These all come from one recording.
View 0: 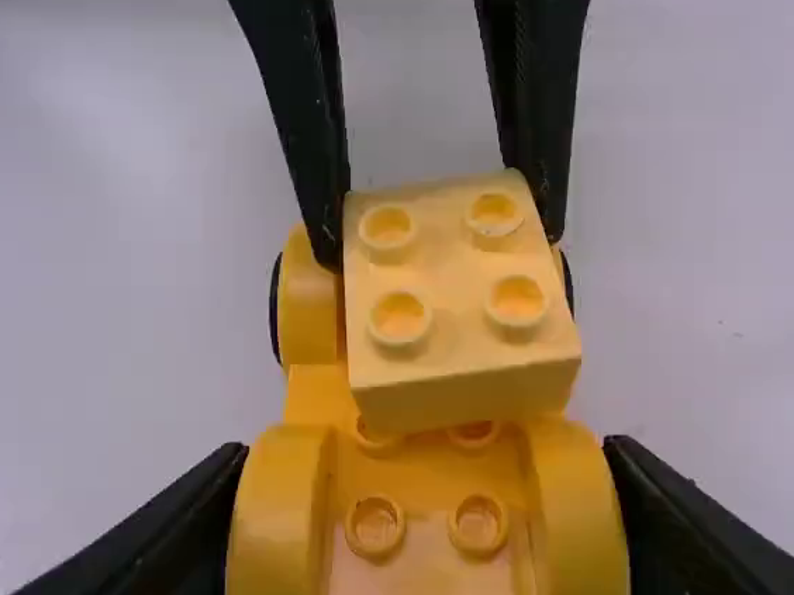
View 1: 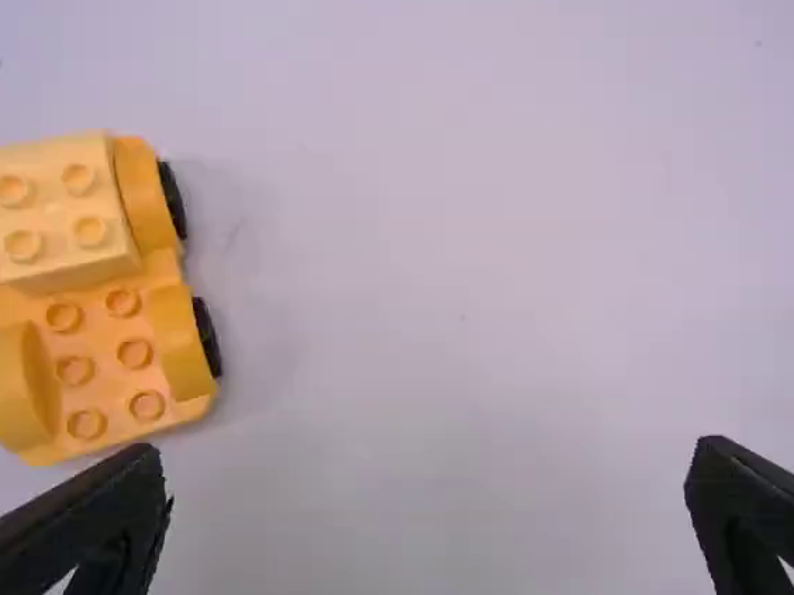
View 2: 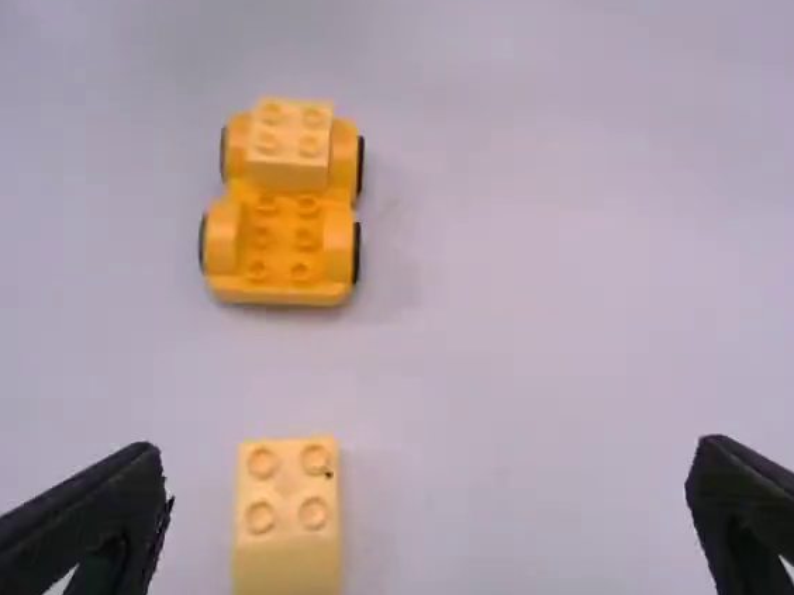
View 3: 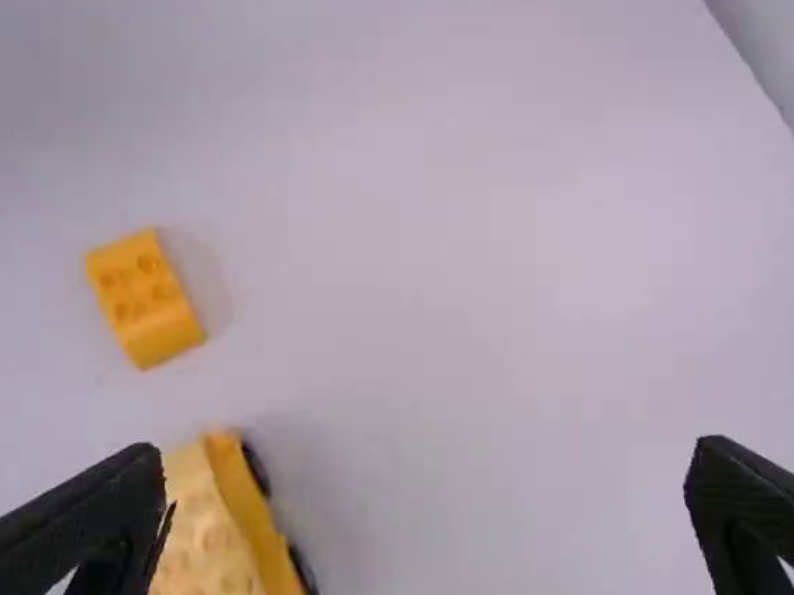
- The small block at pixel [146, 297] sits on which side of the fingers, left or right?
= left
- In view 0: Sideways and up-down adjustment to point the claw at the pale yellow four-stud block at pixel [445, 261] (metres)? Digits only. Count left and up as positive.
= (-0.002, +0.036)
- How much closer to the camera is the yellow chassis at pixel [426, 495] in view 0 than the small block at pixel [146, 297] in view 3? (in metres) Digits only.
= 0.153
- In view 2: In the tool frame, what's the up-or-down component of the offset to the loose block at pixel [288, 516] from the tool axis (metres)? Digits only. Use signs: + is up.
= -0.068
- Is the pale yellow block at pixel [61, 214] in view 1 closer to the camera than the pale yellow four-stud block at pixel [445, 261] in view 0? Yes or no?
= No
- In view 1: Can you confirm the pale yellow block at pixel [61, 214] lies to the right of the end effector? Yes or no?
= No
